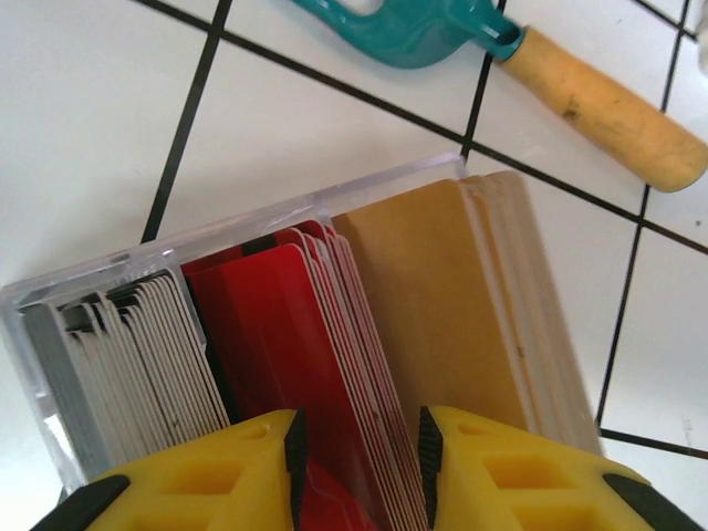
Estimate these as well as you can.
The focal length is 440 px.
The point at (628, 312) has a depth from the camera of 203 mm.
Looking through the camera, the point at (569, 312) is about 191 mm away.
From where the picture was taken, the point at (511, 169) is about 181 mm away.
